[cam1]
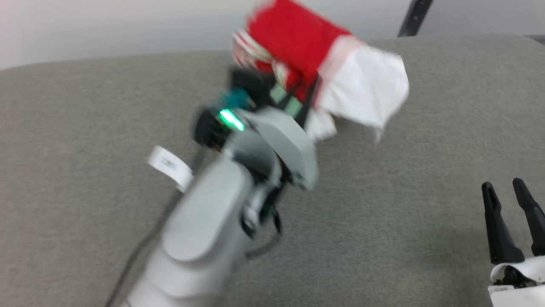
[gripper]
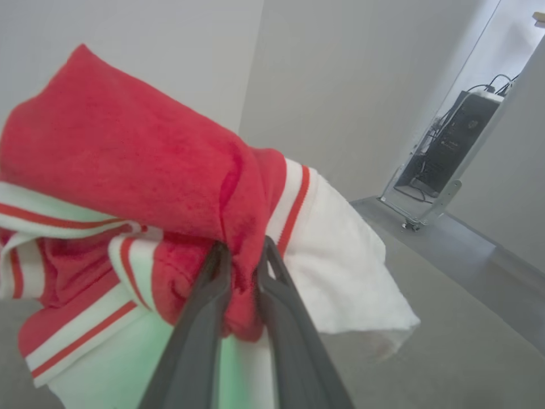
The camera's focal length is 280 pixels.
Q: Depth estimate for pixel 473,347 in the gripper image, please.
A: 404 millimetres.
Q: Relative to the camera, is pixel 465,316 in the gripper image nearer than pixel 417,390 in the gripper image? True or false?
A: False.
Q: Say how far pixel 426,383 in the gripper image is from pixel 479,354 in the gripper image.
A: 124 millimetres.
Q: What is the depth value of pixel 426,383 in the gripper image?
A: 327 millimetres.
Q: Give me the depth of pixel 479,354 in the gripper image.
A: 394 millimetres.
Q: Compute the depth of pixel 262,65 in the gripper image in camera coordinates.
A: 505 millimetres.
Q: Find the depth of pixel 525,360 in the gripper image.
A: 416 millimetres.
